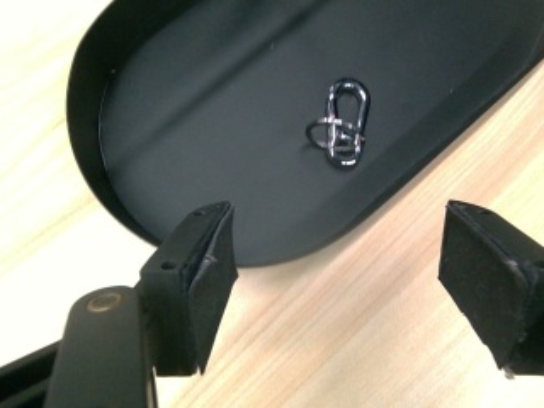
**Question:** How much is the distance from point (515, 218) to point (252, 77) in centimetres? Roughly is fine. Just the number.
**Answer:** 16

**Question:** how far the black oval metal tray at pixel (198, 102) from point (308, 277)
Answer in centimetres. Roughly is fine. Just the number.
**Answer:** 11

**Question:** Give me the range from the camera to point (515, 218). Answer in centimetres. Roughly is fine. Just the number.
**Answer:** 19

**Question:** What is the true 3D distance from point (315, 113) to point (75, 233) in centimetres? Roughly is fine. Just the number.
**Answer:** 13

